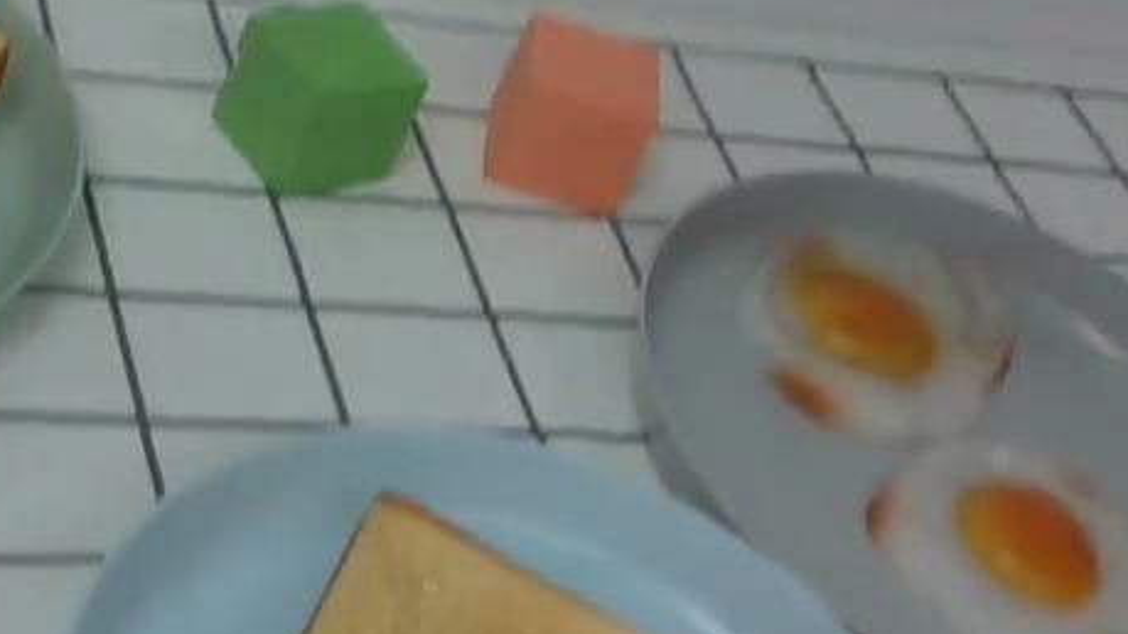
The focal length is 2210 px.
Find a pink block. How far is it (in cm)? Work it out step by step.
Location: (571, 109)
Endpoints: (546, 197), (601, 32)
Span in pixels = √((601 - 546)² + (197 - 32)²) = 174 px
Actual span ≈ 4.7 cm
Distance = focal length × actual span / span in pixels = 2210 × 4.7 / 174 = 59.7 cm
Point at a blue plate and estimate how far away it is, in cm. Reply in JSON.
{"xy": [212, 581], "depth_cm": 45.8}
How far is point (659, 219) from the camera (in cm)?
61.3
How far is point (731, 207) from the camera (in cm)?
59.9
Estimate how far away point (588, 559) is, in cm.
49.5
